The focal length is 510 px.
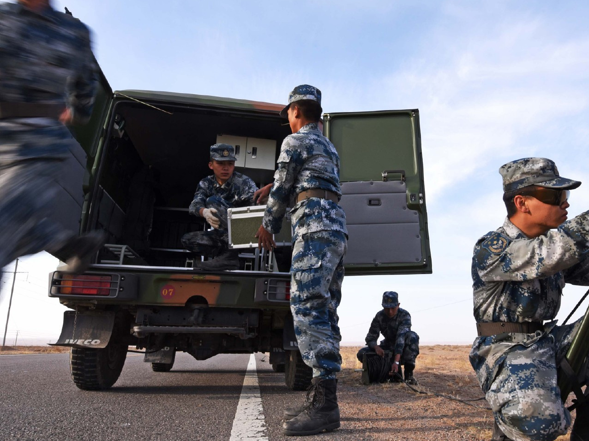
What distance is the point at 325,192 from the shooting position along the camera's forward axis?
3229 mm

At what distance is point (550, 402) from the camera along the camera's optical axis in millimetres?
1878

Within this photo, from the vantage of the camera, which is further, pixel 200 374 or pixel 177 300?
pixel 200 374

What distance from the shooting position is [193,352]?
4606mm

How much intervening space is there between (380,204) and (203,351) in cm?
219

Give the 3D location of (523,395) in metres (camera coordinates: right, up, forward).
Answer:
(0.90, -0.69, 1.93)

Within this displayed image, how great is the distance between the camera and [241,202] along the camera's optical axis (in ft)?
17.0

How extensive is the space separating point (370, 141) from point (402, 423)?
3.21 metres

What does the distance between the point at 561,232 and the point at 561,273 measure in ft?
1.98

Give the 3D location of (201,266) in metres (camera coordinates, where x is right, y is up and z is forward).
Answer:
(-0.72, -0.36, 4.13)

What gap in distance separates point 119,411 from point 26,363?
6153 mm

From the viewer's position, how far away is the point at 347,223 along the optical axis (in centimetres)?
508

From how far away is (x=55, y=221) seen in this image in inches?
84.1

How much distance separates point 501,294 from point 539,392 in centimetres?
45

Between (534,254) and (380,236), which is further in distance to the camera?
(380,236)

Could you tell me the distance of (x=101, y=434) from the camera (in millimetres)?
2581

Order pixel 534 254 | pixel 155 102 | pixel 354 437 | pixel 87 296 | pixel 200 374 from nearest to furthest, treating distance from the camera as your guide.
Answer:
pixel 534 254
pixel 354 437
pixel 87 296
pixel 155 102
pixel 200 374

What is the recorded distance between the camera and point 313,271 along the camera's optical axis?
303 centimetres

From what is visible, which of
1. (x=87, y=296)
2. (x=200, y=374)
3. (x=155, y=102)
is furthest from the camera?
(x=200, y=374)

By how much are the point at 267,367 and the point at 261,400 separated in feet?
18.5

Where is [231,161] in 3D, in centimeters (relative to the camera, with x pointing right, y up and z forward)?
(-62, 60, 523)

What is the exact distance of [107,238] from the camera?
210 inches

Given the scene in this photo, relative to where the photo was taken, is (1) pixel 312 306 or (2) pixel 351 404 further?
(2) pixel 351 404
